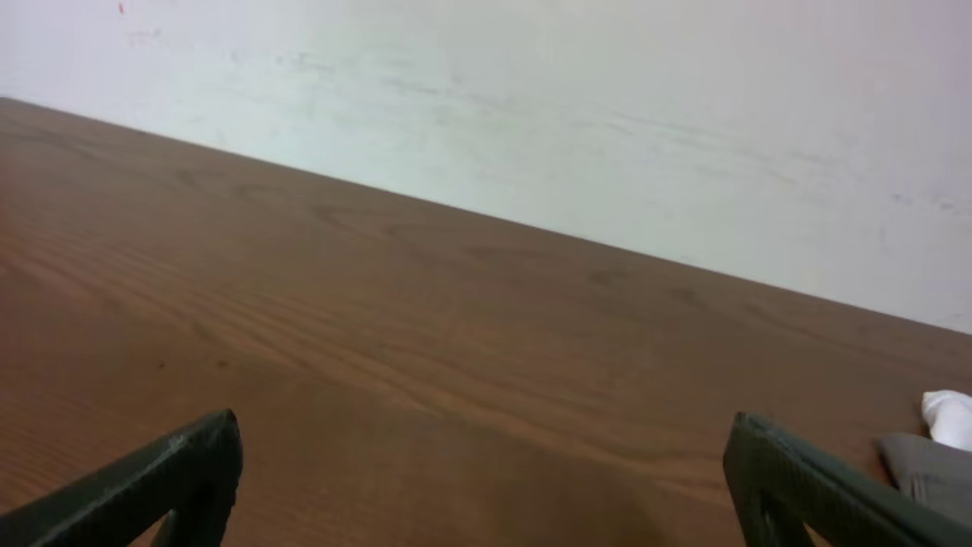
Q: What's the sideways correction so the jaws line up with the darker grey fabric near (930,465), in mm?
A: About 298mm to the right, I think.
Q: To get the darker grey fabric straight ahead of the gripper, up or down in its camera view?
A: Camera frame says down.
